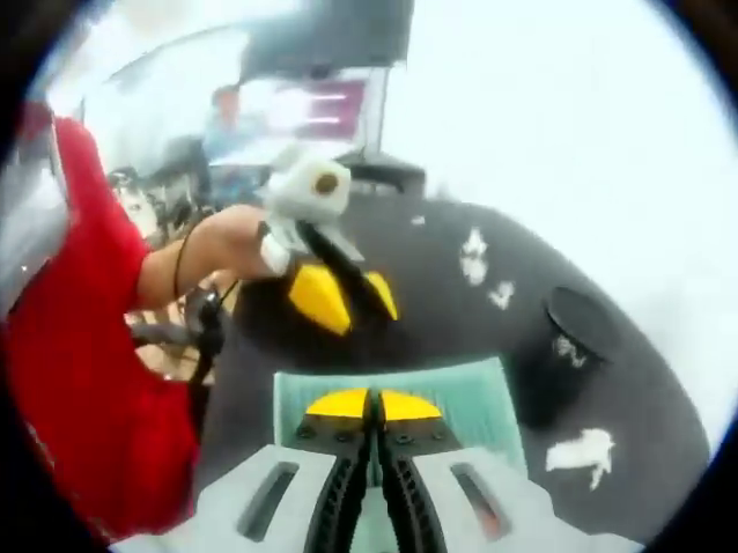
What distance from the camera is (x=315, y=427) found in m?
0.073

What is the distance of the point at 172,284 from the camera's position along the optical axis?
10.39 inches

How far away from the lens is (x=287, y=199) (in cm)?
21.3

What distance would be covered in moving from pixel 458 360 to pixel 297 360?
0.501 ft

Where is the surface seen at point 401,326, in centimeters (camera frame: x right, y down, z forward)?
(3.5, 5.4, 25.5)

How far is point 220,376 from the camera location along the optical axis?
174 millimetres

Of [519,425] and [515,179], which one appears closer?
[519,425]

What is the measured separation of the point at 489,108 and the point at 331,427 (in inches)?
40.75

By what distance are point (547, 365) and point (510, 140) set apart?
74.9cm

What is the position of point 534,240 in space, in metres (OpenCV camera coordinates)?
(0.468, -0.104, 0.568)

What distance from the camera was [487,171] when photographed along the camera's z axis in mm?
770

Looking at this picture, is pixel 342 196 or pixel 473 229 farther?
pixel 473 229

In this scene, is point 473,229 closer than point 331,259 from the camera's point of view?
No

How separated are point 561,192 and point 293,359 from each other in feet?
2.341

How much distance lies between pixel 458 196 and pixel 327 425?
3.491ft

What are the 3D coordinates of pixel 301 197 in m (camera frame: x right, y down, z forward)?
(-0.064, -0.074, 0.215)

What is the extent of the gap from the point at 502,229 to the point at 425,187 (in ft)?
2.426

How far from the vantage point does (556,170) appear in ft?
1.556

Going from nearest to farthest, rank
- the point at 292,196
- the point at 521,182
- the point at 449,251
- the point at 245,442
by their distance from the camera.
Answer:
the point at 245,442 → the point at 292,196 → the point at 449,251 → the point at 521,182

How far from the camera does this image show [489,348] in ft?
0.764

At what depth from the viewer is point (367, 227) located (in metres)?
0.486

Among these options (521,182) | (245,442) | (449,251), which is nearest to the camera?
(245,442)

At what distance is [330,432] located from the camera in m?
0.071
